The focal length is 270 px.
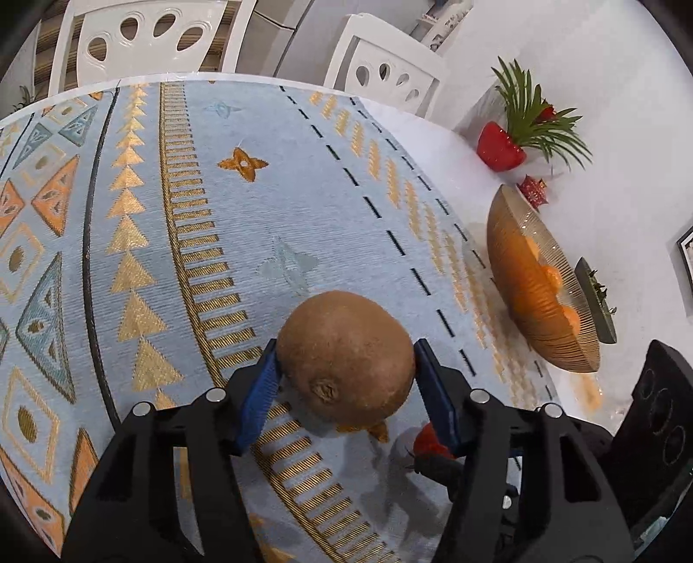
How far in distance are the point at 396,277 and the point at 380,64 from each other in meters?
0.543

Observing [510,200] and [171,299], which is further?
[510,200]

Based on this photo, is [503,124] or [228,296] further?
[503,124]

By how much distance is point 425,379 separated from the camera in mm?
98

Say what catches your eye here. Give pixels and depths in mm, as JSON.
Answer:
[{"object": "green plant", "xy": [532, 119], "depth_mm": 487}, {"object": "small red ornament", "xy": [533, 189], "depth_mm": 600}, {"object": "brown kiwi", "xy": [344, 355], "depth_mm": 92}]

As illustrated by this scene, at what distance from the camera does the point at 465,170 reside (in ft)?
1.604

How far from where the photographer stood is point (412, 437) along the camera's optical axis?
0.469ft

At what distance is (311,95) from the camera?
0.326 metres

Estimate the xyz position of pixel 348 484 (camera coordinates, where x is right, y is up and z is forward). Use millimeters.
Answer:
(1, -110, 112)

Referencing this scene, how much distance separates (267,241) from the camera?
16.7 centimetres

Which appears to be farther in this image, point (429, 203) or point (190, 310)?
point (429, 203)

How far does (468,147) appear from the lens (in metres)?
0.655

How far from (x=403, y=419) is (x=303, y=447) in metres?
0.066

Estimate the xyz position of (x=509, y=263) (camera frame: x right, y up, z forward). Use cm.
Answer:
(15.3, 1.4, 21.7)

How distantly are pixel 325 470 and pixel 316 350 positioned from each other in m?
0.076

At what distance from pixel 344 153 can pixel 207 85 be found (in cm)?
19.7

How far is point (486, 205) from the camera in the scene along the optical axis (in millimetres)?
431

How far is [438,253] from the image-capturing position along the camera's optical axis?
0.842ft
